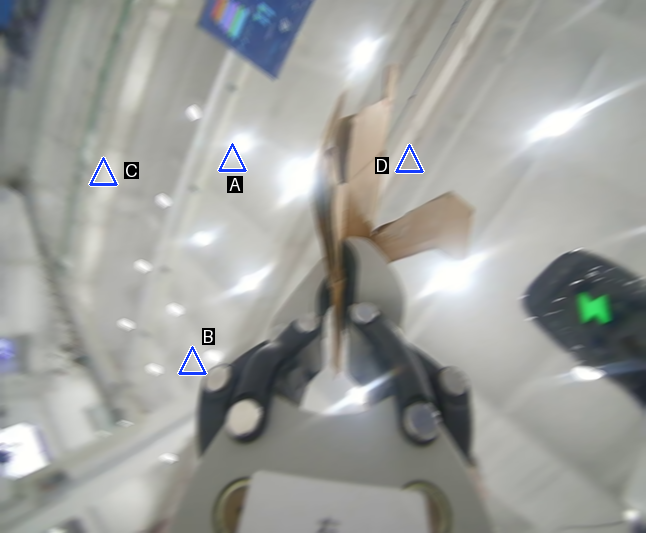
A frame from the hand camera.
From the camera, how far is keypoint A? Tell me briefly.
Maybe 16.0 feet.
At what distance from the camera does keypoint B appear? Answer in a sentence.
The depth is 21.8 feet.
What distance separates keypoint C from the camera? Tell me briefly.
17.7 feet, roughly.
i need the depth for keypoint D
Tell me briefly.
17.9 feet from the camera.
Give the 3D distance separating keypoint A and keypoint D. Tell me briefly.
Best guess: 12.6 feet.
